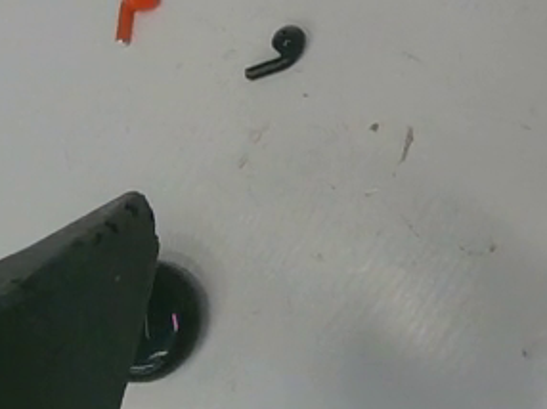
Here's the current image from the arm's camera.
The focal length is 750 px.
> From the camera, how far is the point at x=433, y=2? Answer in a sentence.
That's 12.8 in.
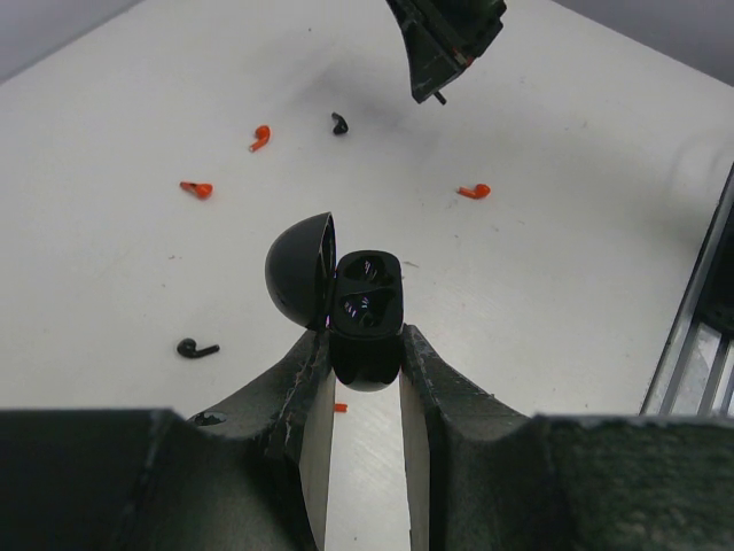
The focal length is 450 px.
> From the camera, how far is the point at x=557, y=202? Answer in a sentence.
That's 18.5 in.
